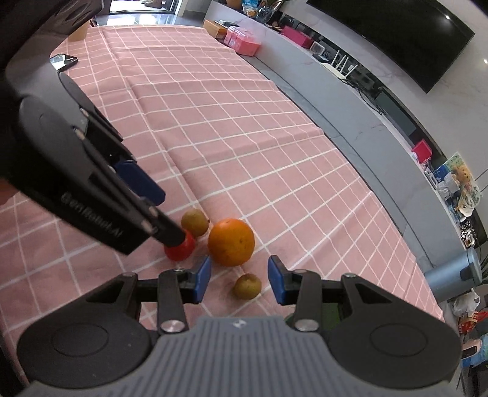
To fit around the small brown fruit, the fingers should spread 0.027m.
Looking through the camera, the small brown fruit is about 0.190m away.
